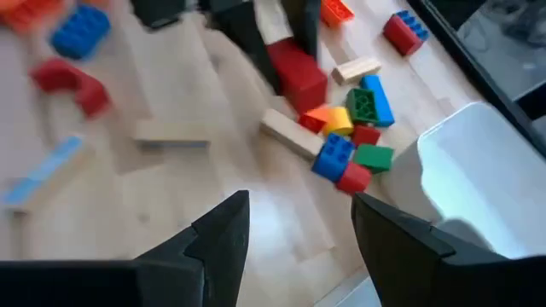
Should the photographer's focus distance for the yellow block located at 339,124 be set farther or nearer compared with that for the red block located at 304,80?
Farther.
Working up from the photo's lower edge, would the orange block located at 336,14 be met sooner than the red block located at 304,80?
No.
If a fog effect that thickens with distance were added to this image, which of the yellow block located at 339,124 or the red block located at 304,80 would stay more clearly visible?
The red block.
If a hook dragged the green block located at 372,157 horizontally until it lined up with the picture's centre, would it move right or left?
Left.
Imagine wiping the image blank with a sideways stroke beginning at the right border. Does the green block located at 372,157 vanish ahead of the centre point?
Yes.
